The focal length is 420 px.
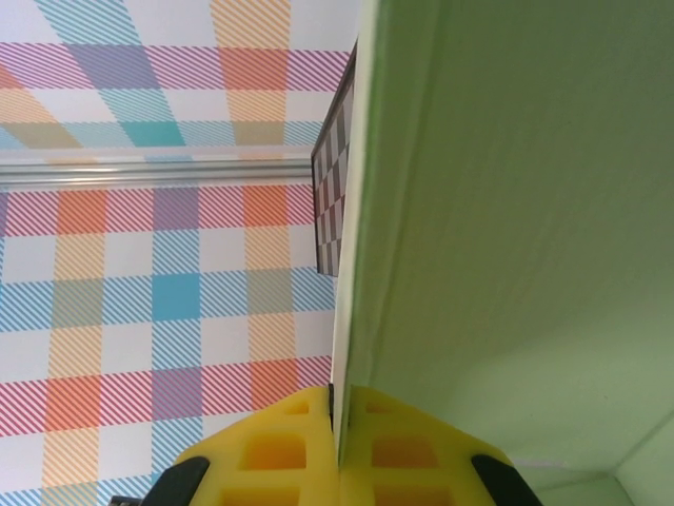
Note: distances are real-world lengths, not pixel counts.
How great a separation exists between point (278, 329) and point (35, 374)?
43.1 cm

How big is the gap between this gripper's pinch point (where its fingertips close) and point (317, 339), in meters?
0.714

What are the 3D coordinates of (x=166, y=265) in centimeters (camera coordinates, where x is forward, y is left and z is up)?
(78.9, 31.6, -2.0)

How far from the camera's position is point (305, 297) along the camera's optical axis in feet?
2.654

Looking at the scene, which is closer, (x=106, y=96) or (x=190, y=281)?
(x=106, y=96)

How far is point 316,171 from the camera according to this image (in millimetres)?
572

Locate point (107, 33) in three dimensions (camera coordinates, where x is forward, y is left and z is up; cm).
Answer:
(47.1, 25.8, 25.4)

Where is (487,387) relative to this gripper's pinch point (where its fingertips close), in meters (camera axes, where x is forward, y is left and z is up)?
(0.047, -0.051, -0.010)

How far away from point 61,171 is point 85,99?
258mm

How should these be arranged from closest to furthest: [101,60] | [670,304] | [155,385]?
1. [670,304]
2. [101,60]
3. [155,385]

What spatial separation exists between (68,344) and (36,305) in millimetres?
95

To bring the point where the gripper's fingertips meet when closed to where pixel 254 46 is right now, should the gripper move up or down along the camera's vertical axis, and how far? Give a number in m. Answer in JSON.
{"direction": "up", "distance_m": 0.292}

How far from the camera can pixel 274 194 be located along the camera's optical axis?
0.848m

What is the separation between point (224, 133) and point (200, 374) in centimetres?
43.4

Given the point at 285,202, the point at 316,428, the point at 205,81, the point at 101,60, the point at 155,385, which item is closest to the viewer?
the point at 316,428

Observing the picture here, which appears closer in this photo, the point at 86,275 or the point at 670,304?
the point at 670,304

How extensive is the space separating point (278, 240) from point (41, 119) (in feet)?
1.419

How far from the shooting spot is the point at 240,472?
60mm

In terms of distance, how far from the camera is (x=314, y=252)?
0.831 metres

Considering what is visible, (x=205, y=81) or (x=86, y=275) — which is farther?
(x=86, y=275)

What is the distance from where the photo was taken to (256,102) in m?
0.629

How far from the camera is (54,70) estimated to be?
52.4 centimetres

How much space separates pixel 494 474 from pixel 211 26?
0.533m

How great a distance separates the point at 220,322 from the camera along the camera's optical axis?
779 mm

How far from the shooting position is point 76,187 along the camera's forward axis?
798 mm

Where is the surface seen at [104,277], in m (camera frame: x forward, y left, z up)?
(0.769, 0.425, -0.043)

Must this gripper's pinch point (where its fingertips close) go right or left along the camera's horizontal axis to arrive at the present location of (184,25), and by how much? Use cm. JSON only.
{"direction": "left", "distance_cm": 17.0}
